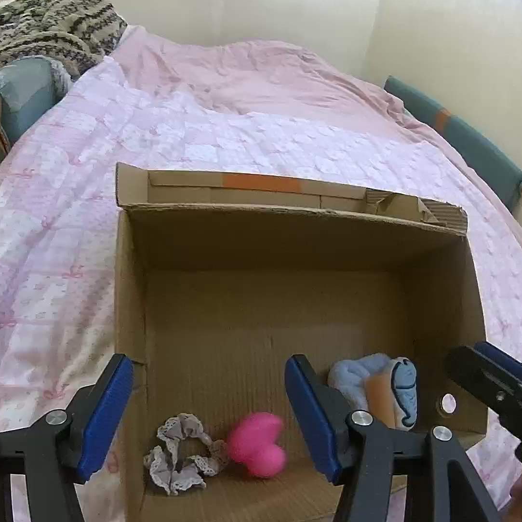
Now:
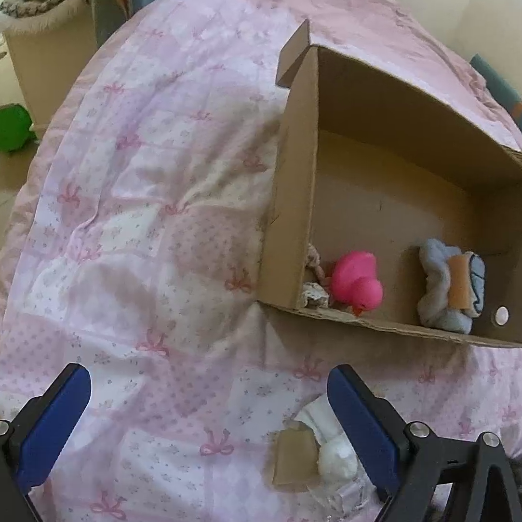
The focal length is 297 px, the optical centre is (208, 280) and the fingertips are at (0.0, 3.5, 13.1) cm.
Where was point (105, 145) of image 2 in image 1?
out of view
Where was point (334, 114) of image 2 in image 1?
[188, 259]
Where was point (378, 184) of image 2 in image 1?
[266, 316]
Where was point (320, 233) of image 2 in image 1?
[205, 394]
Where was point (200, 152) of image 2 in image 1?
[70, 323]
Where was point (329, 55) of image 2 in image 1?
[146, 213]
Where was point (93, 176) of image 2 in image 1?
out of view
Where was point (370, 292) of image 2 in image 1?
[271, 462]
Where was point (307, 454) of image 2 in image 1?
out of view
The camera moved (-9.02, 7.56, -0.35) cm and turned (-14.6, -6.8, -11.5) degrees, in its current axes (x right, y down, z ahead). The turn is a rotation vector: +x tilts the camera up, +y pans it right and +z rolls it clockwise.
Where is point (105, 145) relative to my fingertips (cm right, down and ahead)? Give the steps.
In image 1: out of view, so can't triangulate
Depth ≈ 25.4 cm
Right of the camera ≈ -10.0 cm
Down from the camera ≈ -13.0 cm
Offset = (right, down, depth) - fingertips = (-10.0, -13.0, 25.4) - (0.0, 3.5, 13.1) = (-10.0, -16.5, 12.3) cm
If I closed now, would that point be between the fingertips? no
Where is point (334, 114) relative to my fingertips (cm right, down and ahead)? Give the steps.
In image 1: (188, 259)
Lens distortion: too large to triangulate
Depth ≈ 22.0 cm
Right of the camera ≈ 11.3 cm
Down from the camera ≈ -14.9 cm
Offset = (right, down, depth) - fingertips = (11.3, -14.9, 22.0) - (0.0, 3.5, 13.1) = (11.3, -18.4, 8.9) cm
If I closed now, would that point be between the fingertips? no
